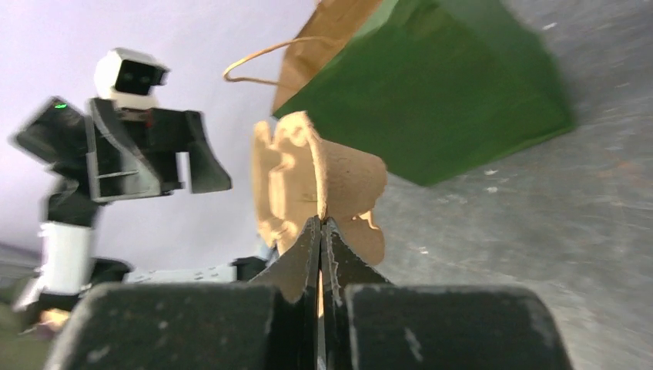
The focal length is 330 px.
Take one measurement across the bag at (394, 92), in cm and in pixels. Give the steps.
Actual size ~ 32.1 cm
Edges: (276, 92), (564, 92)
Size in pixels = 564 - 276 = 288 px
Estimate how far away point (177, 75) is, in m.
0.77
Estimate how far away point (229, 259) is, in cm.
99.9
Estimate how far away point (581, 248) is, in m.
0.33
